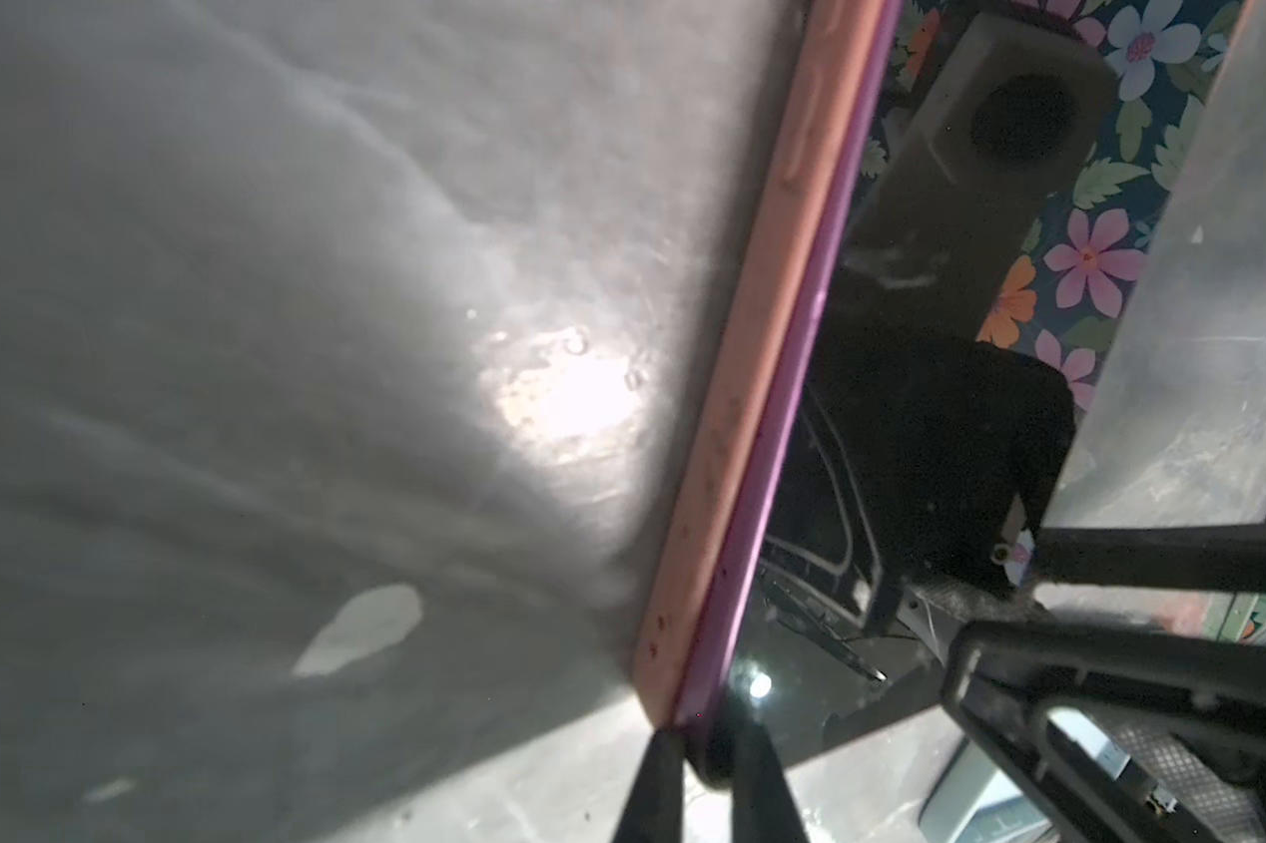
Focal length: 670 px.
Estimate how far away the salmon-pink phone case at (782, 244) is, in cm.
8.5
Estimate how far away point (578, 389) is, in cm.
7.8
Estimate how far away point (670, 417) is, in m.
0.088
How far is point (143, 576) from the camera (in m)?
0.061
